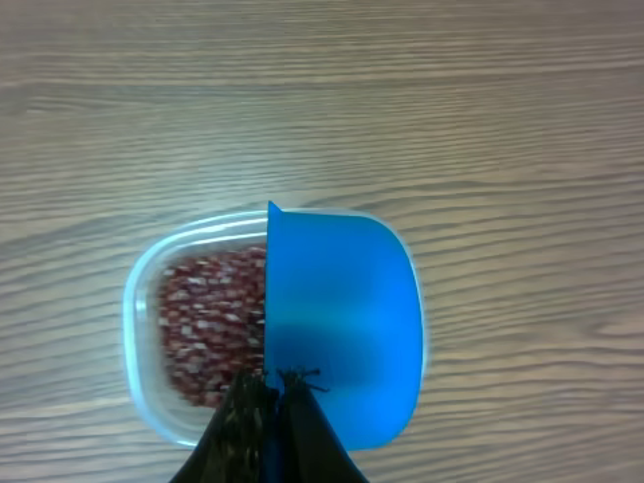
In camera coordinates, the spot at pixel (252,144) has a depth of 12.2 inches.
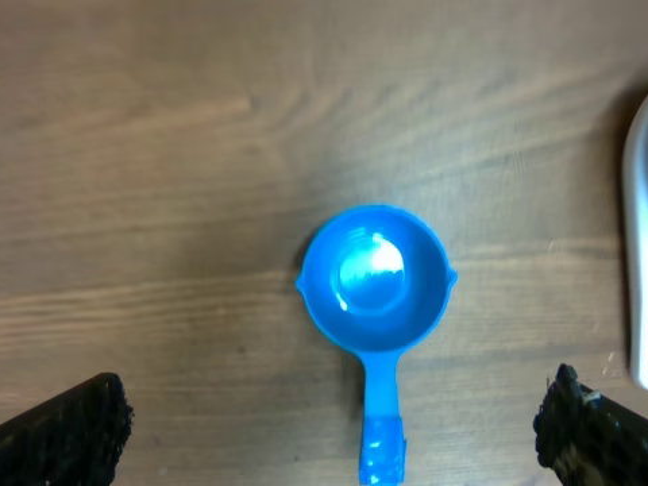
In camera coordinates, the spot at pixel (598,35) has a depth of 11.6 inches.
